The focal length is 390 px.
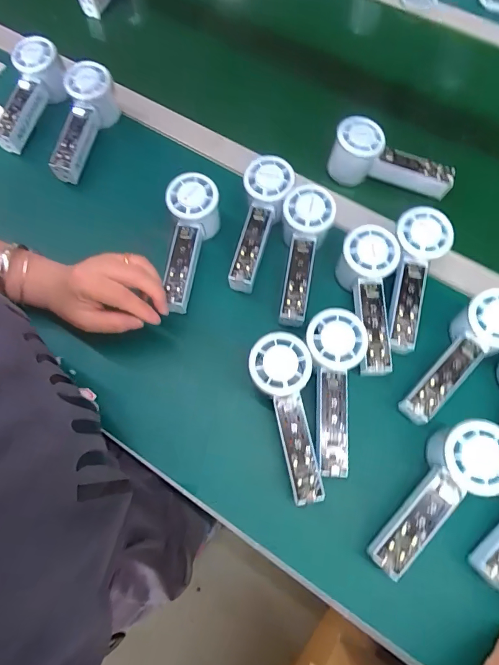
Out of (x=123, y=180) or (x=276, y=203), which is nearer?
(x=276, y=203)

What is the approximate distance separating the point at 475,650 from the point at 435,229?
0.39 meters

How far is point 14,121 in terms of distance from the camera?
0.51m

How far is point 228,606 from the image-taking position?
0.96 m

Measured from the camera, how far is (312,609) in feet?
3.10

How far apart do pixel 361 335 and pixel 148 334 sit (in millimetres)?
229

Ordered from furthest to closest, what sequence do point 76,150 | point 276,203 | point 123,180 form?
point 123,180 > point 76,150 > point 276,203

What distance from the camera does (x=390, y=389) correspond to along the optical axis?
0.41m

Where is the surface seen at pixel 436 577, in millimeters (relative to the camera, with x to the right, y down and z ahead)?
(167, 219, 350)

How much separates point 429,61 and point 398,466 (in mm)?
729

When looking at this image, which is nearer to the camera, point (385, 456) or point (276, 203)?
point (385, 456)

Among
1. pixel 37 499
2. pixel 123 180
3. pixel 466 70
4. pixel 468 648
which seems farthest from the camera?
pixel 466 70

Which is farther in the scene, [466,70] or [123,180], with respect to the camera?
[466,70]

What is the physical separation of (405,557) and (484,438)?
12.0 cm

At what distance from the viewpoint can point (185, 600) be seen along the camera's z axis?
0.96 metres

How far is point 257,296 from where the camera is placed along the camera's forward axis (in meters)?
0.45

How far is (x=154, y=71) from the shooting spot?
0.86 m

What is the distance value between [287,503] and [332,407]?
103mm

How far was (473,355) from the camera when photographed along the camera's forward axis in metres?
0.39

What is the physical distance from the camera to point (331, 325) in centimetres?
37.6

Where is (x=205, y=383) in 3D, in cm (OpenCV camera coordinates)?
(-4.8, 5.4, 42.3)

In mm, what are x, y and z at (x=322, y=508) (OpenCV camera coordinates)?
(70, 169, 377)
